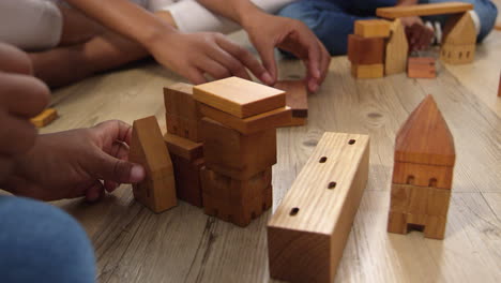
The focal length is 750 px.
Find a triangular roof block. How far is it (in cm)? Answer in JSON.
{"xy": [425, 137], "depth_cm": 53.5}
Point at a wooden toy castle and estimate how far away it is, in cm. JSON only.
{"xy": [422, 173], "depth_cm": 54.4}
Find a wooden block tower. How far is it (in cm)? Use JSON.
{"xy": [239, 146], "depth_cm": 55.9}
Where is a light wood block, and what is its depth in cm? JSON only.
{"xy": [152, 165], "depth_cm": 61.1}
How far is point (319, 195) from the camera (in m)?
0.556
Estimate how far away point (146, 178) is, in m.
0.619
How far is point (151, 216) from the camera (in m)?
0.621
